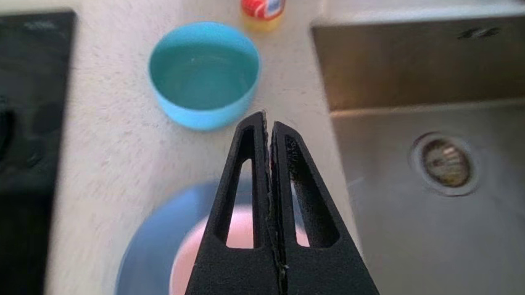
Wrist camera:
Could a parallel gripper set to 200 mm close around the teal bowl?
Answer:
yes
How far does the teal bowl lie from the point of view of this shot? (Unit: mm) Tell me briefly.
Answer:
The teal bowl sits about 446 mm away.
